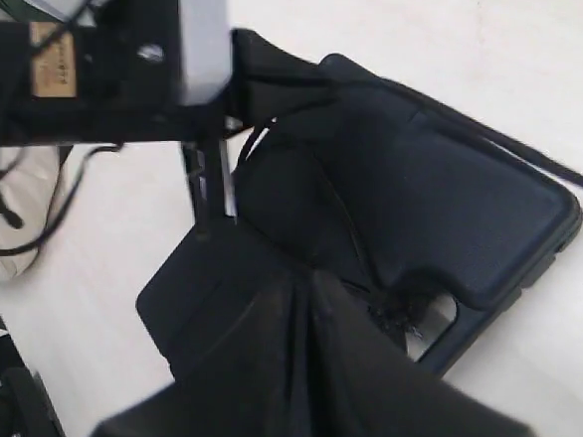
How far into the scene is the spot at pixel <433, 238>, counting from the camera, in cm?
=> 29.7 cm
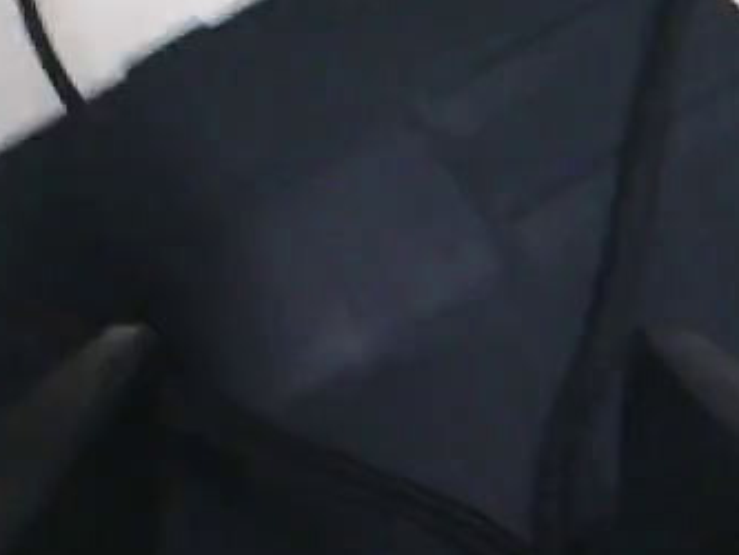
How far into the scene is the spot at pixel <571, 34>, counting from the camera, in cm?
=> 27.9 cm
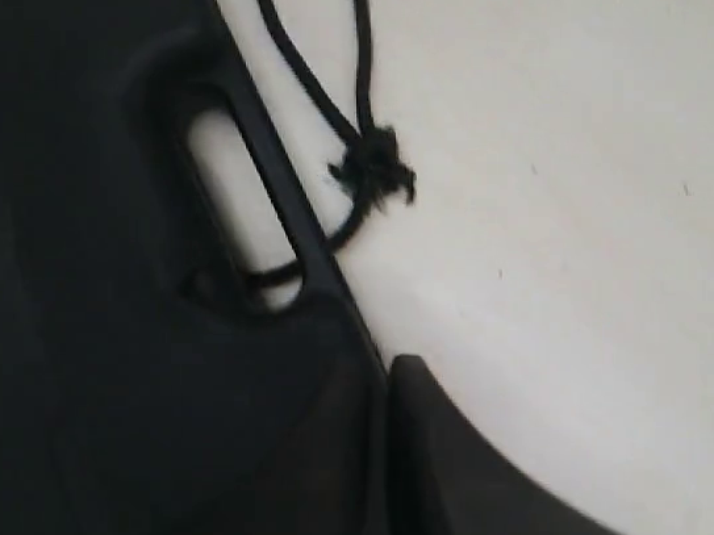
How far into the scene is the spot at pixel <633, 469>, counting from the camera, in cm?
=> 28.8 cm
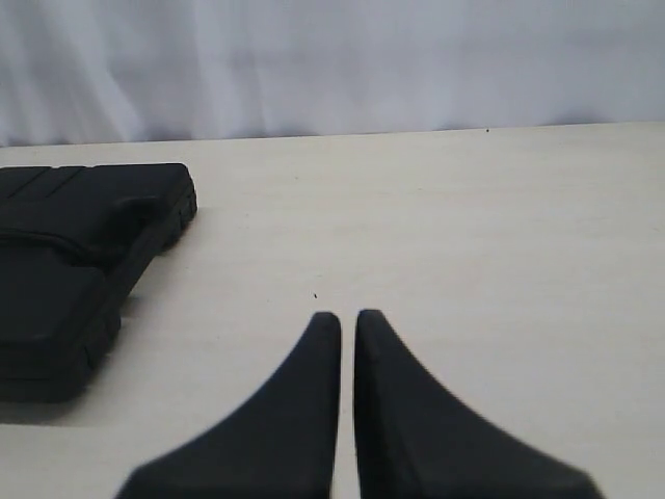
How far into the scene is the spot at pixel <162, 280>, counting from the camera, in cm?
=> 46.0 cm
